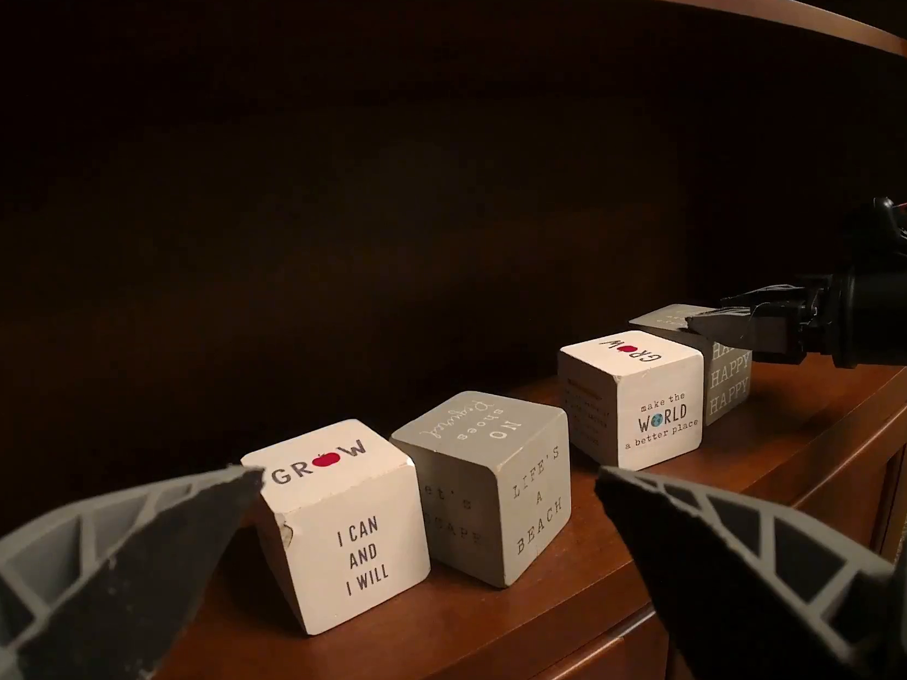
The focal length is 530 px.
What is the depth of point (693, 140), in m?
0.648
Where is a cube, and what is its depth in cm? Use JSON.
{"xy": [488, 456], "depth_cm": 26.8}
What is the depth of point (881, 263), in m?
0.321
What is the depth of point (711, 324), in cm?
37.7
